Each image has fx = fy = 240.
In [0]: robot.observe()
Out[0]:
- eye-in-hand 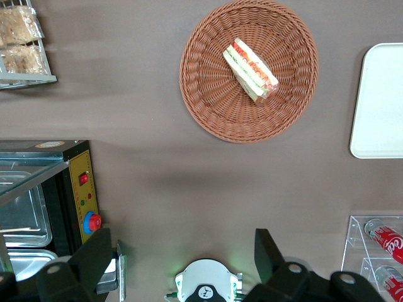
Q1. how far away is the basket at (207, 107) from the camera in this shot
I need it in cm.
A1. 57.8

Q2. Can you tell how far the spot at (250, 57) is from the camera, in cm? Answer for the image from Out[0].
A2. 47.9

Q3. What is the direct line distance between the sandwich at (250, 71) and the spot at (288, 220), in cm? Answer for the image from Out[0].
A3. 42.5

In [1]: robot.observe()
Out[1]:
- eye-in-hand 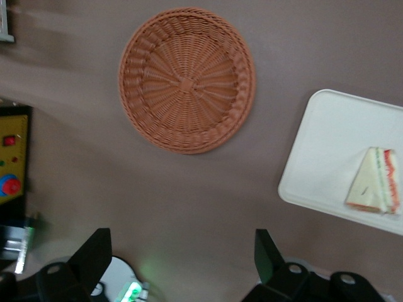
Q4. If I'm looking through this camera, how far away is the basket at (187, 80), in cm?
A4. 54.2

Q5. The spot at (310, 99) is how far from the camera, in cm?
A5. 51.9

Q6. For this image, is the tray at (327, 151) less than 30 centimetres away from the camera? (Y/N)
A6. N

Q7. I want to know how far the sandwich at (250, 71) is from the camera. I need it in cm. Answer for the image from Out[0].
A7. 47.2

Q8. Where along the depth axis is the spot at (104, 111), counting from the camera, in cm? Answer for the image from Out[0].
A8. 60.5

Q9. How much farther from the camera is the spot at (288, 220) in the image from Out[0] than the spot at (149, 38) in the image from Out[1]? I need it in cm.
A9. 16.1

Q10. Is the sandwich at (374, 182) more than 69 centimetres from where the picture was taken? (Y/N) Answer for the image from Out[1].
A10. N

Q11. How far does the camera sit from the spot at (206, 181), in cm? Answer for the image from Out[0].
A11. 64.9

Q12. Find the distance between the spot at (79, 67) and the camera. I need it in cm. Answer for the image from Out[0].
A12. 57.7

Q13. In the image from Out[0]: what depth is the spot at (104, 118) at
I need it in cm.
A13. 61.0

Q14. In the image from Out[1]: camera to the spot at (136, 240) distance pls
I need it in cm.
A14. 67.7

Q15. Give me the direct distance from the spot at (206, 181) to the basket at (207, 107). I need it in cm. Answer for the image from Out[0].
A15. 19.5

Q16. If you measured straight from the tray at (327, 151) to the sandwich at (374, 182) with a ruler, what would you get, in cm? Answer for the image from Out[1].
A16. 12.5

